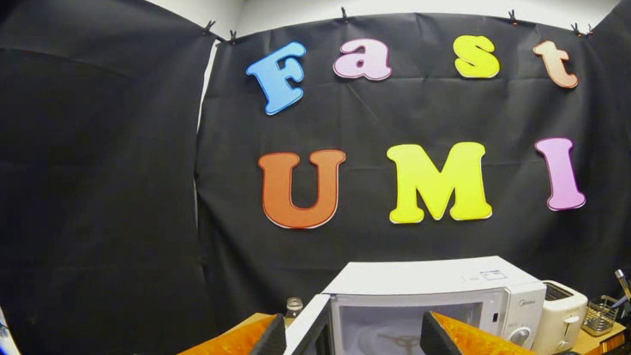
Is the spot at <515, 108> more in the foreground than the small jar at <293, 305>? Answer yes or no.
No
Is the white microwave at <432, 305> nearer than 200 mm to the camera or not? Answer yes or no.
No
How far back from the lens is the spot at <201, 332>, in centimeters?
Approximately 82.7 cm
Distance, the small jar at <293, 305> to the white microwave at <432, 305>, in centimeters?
Approximately 25.0 cm
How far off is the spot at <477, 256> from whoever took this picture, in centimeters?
Approximately 73.2 cm
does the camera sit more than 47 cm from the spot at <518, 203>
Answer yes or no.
Yes
